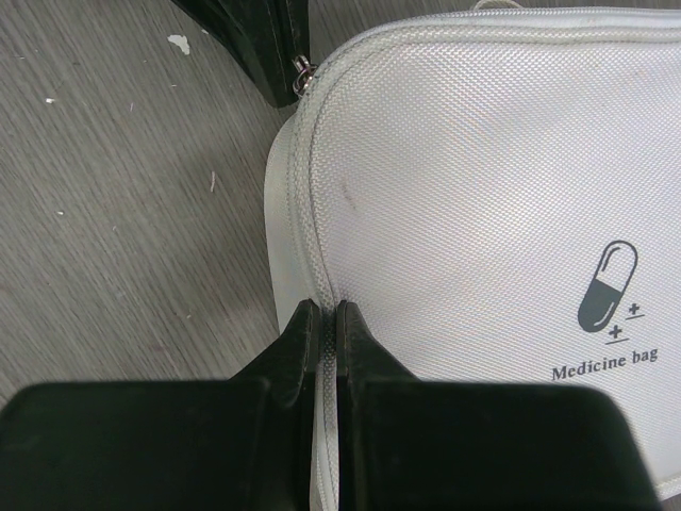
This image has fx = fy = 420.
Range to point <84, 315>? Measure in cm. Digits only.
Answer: 20.2
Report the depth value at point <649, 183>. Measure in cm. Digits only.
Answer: 17.2
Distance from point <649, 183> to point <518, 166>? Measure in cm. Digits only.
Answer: 6.5
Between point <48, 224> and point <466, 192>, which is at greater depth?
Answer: point <48, 224>
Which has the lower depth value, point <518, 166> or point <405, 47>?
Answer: point <405, 47>
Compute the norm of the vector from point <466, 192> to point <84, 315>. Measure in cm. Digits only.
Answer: 18.5
